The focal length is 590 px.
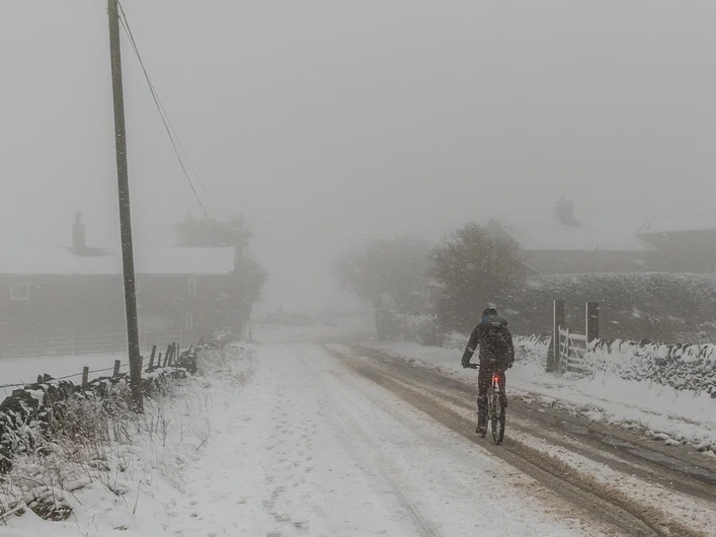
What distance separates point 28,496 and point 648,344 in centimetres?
1290

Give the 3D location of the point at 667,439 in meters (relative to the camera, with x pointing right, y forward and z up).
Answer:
(4.64, 8.90, -2.56)

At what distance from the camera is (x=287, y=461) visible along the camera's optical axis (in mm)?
8103

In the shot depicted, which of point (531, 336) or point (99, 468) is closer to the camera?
point (99, 468)

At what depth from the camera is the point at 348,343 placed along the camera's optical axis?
4067 cm

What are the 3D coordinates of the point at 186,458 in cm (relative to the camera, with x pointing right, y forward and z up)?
(-226, 778, -251)

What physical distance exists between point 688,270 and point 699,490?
63836mm

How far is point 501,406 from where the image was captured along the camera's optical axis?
9.04 m

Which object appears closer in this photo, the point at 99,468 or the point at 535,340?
the point at 99,468

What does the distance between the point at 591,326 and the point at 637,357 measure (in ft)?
9.30

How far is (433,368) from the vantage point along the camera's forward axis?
21098 mm

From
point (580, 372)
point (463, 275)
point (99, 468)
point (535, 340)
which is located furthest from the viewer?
point (463, 275)

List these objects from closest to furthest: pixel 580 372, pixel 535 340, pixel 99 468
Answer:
pixel 99 468 < pixel 580 372 < pixel 535 340

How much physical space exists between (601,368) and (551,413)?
4.88 meters

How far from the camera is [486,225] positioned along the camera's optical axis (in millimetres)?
56406

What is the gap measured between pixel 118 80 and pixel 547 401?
11023 mm

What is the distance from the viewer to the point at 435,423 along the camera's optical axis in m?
10.6

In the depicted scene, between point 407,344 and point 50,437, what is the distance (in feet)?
99.3

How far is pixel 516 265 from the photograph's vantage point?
2500 centimetres

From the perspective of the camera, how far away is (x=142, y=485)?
21.1 feet

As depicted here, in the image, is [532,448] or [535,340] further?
[535,340]

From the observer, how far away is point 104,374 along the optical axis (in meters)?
28.0

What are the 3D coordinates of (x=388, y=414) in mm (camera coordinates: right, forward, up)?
(593, 11532, -2855)
